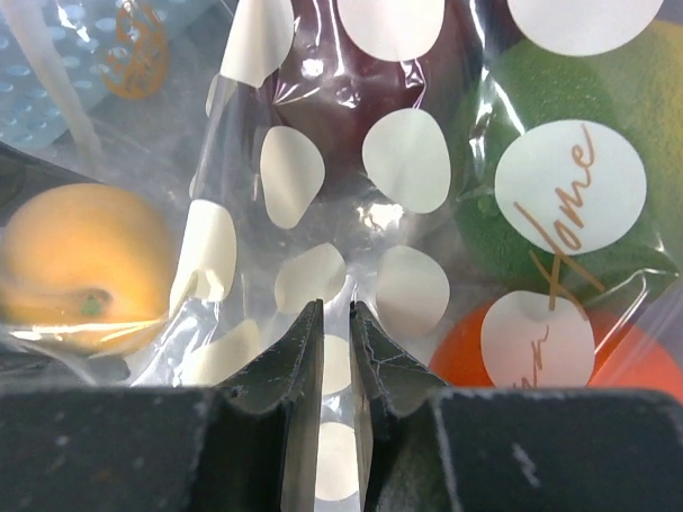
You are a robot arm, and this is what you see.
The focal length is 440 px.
Q1. How far is the green fruit at (549, 96) from where the picture was taken? [centimeters] Answer in a sentence.
A1. The camera's distance to the green fruit at (549, 96) comes out to 8.8 cm.

Q2. The surface at (287, 161) vs the surface at (592, 421): is the first one nearer the camera?
A2. no

Q3. Say which is more distant from the camera: the surface at (413, 221) or the surface at (583, 59). Answer in a sentence.
A3. Out of the surface at (413, 221) and the surface at (583, 59), the one further from the camera is the surface at (413, 221).

Q4. Can you tell me which is farther away, the surface at (259, 161) or the surface at (441, 25)? Answer in a sentence.
A4. Of the surface at (259, 161) and the surface at (441, 25), the more remote from the camera is the surface at (259, 161).

Q5. Could you estimate how far the surface at (558, 95) is from the camera? [centimeters] Answer in a sentence.
A5. The estimated depth of the surface at (558, 95) from the camera is 8.7 cm.

